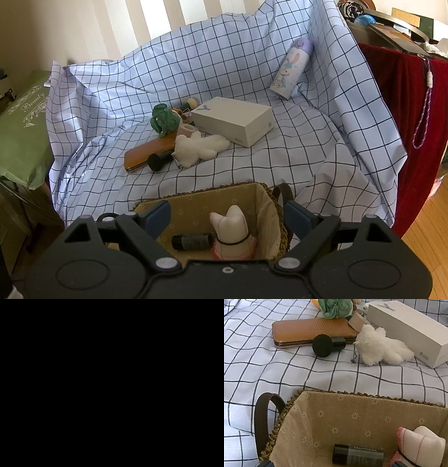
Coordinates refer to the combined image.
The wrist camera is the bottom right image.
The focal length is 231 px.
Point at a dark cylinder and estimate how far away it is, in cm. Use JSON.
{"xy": [358, 456], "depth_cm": 29.1}
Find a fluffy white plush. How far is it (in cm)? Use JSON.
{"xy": [382, 348], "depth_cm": 33.3}
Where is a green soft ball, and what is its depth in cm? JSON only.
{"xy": [334, 300], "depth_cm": 39.6}
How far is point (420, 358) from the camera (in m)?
0.381
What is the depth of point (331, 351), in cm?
35.4
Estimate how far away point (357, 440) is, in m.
0.311
